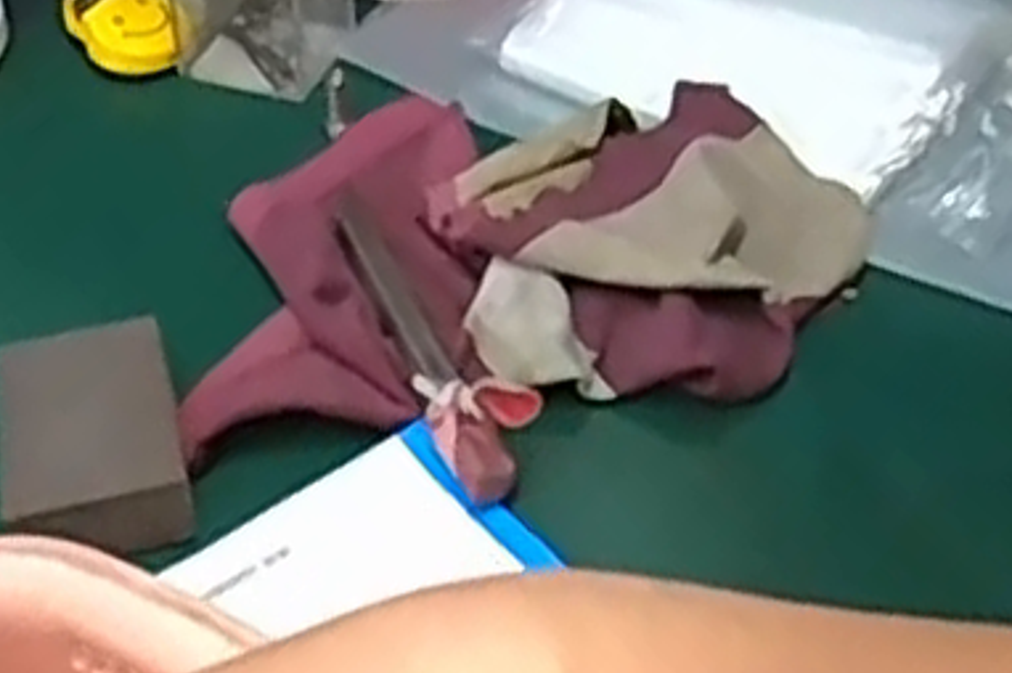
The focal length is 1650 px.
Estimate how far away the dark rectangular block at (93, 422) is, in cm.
47.9
